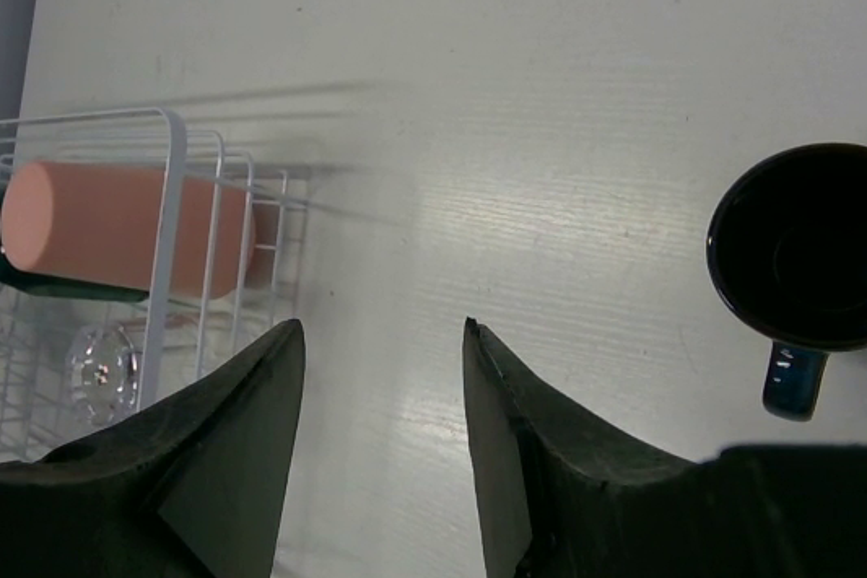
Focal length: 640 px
Input: Which direction, left or right, aligns the end effector with the salmon-pink tumbler near (77, 220)?
Output: Left
Input: How far should I advance the hand so its fingertips are level with the navy mug near (810, 228)?
Output: 3.3in
Input: gripper pushed 2in where it points... still short of the salmon-pink tumbler near (77, 220)?
Output: Yes
